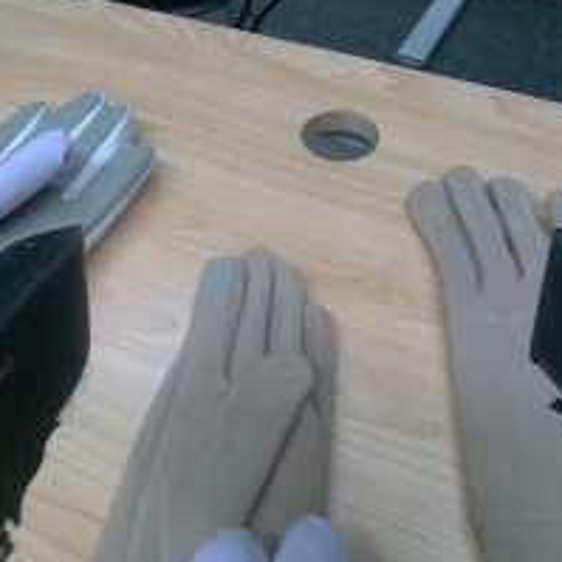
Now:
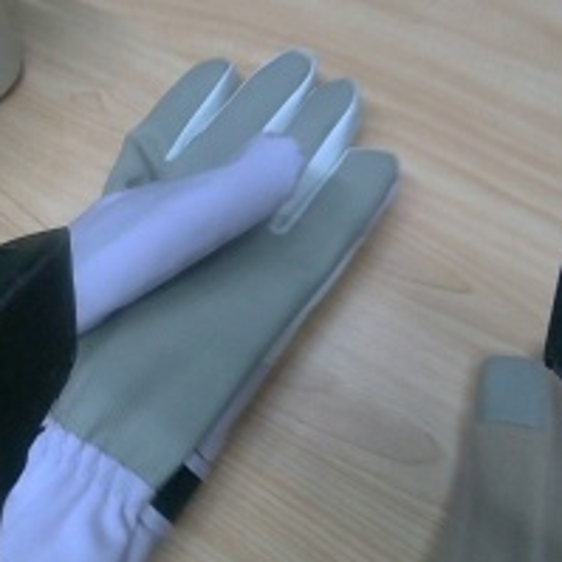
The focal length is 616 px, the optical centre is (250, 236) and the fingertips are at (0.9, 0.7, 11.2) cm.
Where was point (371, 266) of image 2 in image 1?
[141, 221]
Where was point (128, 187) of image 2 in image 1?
out of view
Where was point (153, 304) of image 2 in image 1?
out of view
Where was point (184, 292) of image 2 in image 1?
out of view
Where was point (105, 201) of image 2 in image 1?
out of view
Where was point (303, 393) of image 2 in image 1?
[91, 302]
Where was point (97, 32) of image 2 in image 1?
out of view
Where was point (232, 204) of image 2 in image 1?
[21, 175]
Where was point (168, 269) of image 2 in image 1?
out of view
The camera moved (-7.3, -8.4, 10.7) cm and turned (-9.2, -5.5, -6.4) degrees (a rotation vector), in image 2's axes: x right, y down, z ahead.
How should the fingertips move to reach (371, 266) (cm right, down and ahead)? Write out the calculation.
Match in image 1: (141, 221)
Lens distortion: small
With the camera's turn undone = (141, 221) rotated by (9.2, 5.5, 6.4) degrees = (208, 113)
Parallax in x = 208 − 371 = -163 px
Pixels from centre = 208 − 250 = -42 px
Depth = (focal length × move right − pixels from centre × move ahead) / parallax = (616 × (-7.3) − (-42) × 10.7) / (-163) = (-4496.8 − (-449.4)) / (-163) = -4047.4 / (-163) = 24.8 cm
Right of the camera = (x − centre x) × depth / focal length = (371 − 250) × 24.8 / 616 = 4.9 cm
Down from the camera = (y − centre y) × depth / focal length = (266 − 236) × 24.8 / 616 = 1.2 cm
Offset = (right, down, depth) − fingertips = (4.9, 1.2, 24.8) − (0.9, 0.7, 11.2) = (4.0, 0.5, 13.6) cm
If I closed now, would that point be between the fingertips? no
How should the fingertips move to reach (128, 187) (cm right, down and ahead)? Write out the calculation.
Match in image 1: out of view, so can't triangulate
Estimated depth ≈ 24.4 cm
Right of the camera = (x − centre x) × depth / focal length = (128 − 250) × 24.4 / 616 = -4.8 cm
Down from the camera = (y − centre y) × depth / focal length = (187 − 236) × 24.4 / 616 = -1.9 cm
Offset = (right, down, depth) − fingertips = (-4.8, -1.9, 24.4) − (0.9, 0.7, 11.2) = (-5.7, -2.6, 13.2) cm
If I closed now, would that point be between the fingertips? no
